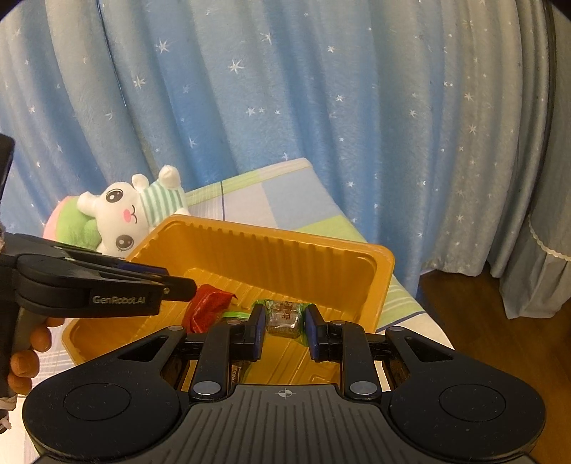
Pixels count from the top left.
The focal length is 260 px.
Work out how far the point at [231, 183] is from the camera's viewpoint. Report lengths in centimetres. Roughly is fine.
51 centimetres
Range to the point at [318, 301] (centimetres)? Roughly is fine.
25 centimetres
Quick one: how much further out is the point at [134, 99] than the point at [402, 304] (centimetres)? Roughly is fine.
19 centimetres
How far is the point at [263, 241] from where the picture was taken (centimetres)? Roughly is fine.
25 centimetres
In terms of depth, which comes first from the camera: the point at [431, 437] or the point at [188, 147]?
the point at [431, 437]
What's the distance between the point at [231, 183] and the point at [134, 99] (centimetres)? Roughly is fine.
28 centimetres
